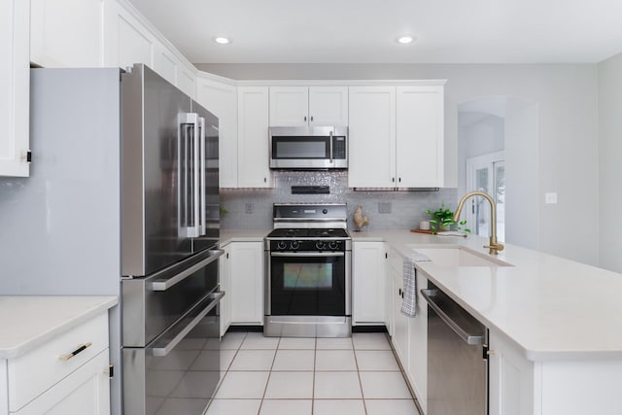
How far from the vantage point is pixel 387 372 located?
251cm

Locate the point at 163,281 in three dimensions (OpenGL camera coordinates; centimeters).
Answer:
(-60, -30, -145)

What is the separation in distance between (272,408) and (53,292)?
4.48 feet

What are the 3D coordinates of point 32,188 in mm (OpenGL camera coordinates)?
(-1041, 73, -1335)

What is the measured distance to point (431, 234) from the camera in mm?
3352

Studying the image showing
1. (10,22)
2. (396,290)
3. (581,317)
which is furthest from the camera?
(396,290)

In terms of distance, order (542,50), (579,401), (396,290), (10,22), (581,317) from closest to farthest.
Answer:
1. (579,401)
2. (581,317)
3. (10,22)
4. (396,290)
5. (542,50)

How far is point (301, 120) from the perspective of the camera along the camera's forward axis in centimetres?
338

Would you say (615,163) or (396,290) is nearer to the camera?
(396,290)

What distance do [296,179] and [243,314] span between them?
142 cm

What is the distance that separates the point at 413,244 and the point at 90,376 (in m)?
2.15

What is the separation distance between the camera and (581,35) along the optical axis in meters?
2.98

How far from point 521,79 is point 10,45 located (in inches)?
160

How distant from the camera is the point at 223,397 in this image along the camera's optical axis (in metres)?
2.22

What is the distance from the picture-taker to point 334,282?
10.1 feet

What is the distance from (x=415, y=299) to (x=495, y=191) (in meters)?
4.25

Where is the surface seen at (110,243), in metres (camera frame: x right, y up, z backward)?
(-0.76, -0.14, -1.35)

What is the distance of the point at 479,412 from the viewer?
1143 millimetres

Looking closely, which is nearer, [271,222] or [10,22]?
[10,22]

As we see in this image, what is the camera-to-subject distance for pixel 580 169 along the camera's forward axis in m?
3.65

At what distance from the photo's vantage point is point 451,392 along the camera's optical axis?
140cm

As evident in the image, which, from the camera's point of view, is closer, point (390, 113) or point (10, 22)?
point (10, 22)

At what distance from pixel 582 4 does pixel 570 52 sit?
1003 mm
